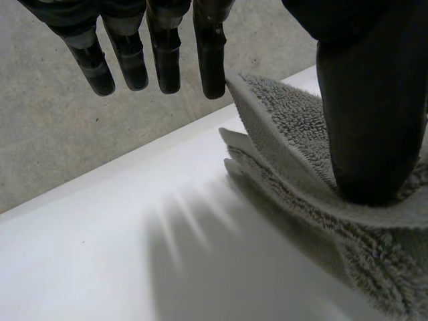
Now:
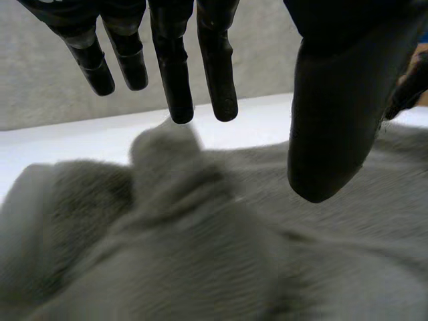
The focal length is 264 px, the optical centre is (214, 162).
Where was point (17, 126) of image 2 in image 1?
[136, 146]
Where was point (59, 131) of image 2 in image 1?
[172, 139]
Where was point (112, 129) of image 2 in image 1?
[218, 124]
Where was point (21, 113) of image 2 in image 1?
[136, 133]
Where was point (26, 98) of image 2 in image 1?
[136, 119]
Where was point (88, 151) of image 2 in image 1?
[214, 147]
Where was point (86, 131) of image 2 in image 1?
[196, 133]
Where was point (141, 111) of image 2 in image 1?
[231, 102]
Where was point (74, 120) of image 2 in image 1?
[177, 128]
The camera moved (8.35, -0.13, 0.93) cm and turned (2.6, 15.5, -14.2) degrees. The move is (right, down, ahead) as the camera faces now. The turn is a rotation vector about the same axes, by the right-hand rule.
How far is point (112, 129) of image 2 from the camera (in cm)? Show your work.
Match in image 1: (218, 124)
Lens distortion: small
Without the rotation = (218, 124) rotated by (-2.6, -15.5, 14.2) degrees = (154, 128)
Shift in x = 154 - 112 = 42 px
Pixels from centre = 154 - 214 = -60 px
Depth = (focal length * move right - pixels from centre * move ahead) / shift = (264 * 8.35 - (-60) * 0.93) / 42 = (2204.4 - (-55.8)) / 42 = 2260.2 / 42 = 53.8 cm
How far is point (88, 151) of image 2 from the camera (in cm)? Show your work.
Match in image 1: (214, 147)
Lens distortion: small
Without the rotation = (214, 147) rotated by (-2.6, -15.5, 14.2) degrees = (144, 150)
Shift in x = 144 - 88 = 56 px
Pixels from centre = 144 - 214 = -70 px
Depth = (focal length * move right - pixels from centre * move ahead) / shift = (264 * 8.35 - (-70) * 0.93) / 56 = (2204.4 - (-65.1)) / 56 = 2269.5 / 56 = 40.5 cm
